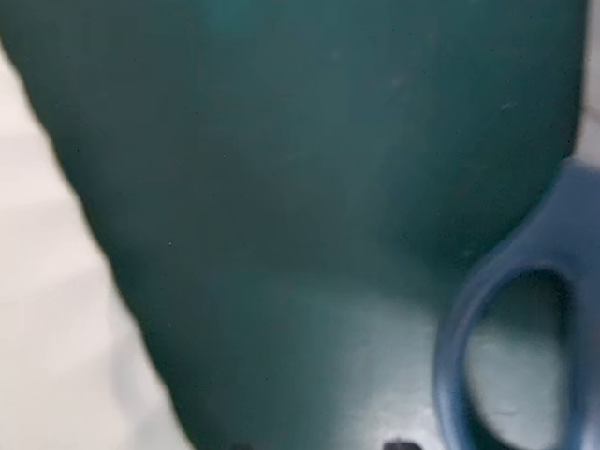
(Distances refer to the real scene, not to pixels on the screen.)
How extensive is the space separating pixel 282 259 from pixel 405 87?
0.153 feet

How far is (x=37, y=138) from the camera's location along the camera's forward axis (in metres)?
0.140

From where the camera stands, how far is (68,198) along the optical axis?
5.61 inches

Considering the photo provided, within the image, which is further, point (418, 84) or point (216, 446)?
point (216, 446)

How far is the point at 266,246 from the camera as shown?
15.0 centimetres

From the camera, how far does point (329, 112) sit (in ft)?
0.465

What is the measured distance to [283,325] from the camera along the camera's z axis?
0.151 m

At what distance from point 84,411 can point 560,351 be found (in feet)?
0.315

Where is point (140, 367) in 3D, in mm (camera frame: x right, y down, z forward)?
(-35, 28, 140)

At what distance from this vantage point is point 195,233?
0.153 m

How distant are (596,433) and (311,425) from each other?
0.060 m

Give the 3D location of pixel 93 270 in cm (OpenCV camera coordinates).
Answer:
(-4.6, 0.9, 13.9)

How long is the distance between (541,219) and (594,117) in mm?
22

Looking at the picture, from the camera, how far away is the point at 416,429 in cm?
14.8

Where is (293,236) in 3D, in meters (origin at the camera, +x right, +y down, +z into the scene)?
(-0.002, 0.002, 0.148)

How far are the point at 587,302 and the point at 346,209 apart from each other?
0.170 ft

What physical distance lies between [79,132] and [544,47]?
0.364 feet

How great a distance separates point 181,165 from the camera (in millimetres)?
151

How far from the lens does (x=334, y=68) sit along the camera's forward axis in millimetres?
140
